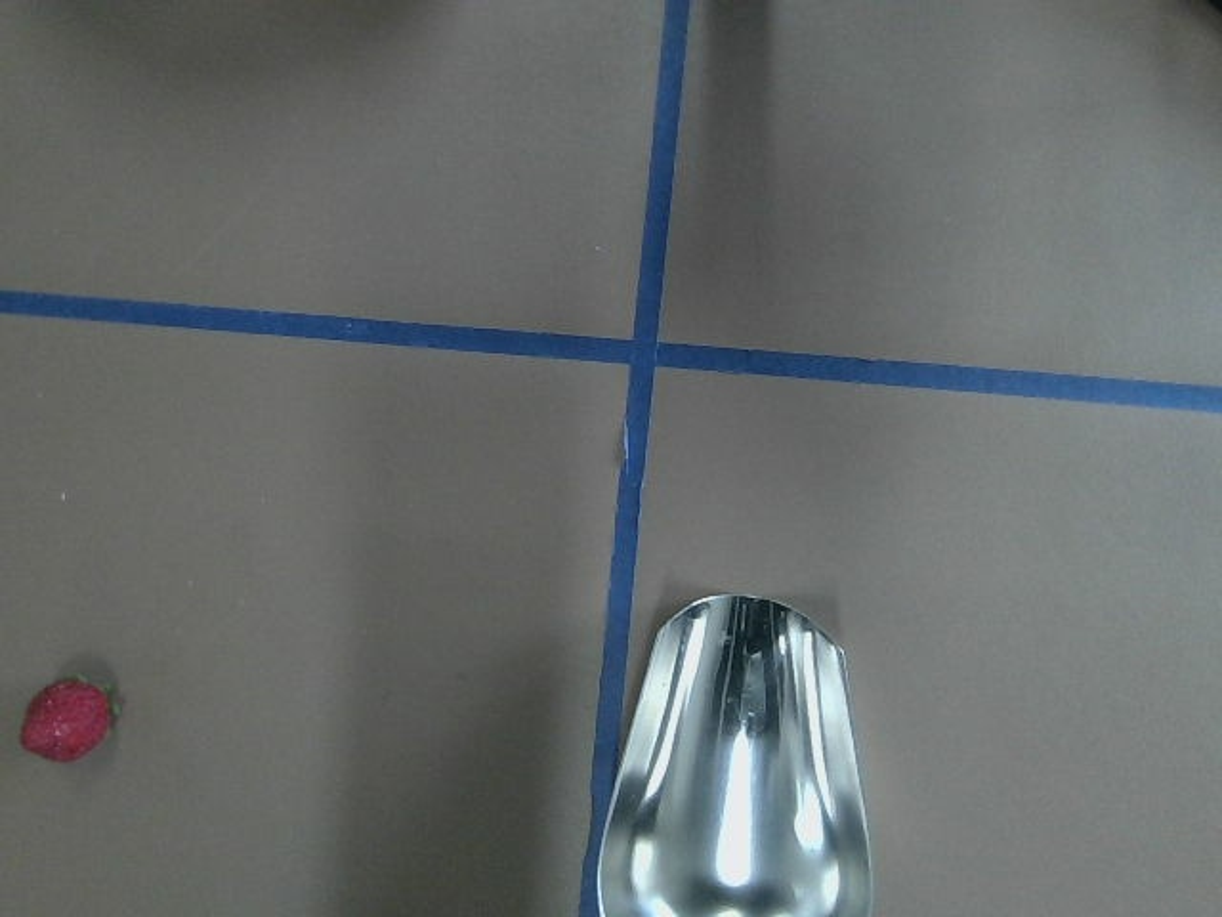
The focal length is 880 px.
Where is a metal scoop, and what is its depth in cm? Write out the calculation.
Position in the image: (736, 767)
Edges: (623, 755), (856, 755)
Size in pixels = 856 - 623 = 233 px
Physical size ≈ 8.9 cm
Depth = focal length · physical size / size in pixels = 880 · 8.9 / 233 = 33.6 cm
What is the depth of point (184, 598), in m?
0.371
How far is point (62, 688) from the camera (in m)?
0.356
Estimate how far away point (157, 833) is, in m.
0.370
